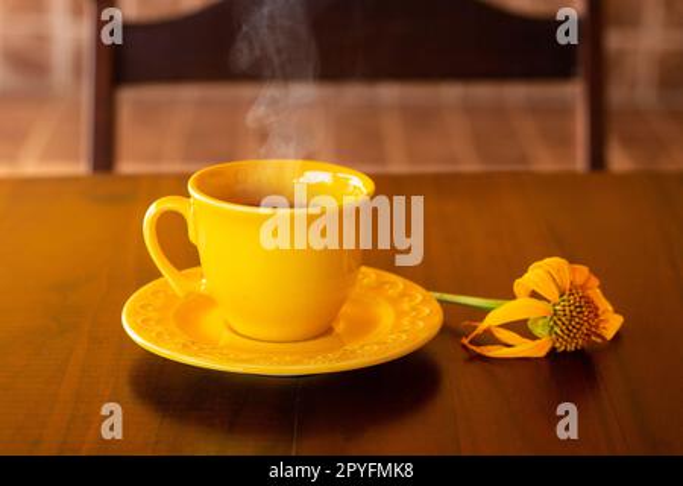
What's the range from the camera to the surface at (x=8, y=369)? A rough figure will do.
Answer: 85 cm
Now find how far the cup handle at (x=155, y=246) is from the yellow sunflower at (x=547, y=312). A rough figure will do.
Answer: 19 cm
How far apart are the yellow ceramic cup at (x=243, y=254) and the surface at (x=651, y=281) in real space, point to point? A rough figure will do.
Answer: 24 cm
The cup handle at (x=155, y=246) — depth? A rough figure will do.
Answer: 90 cm
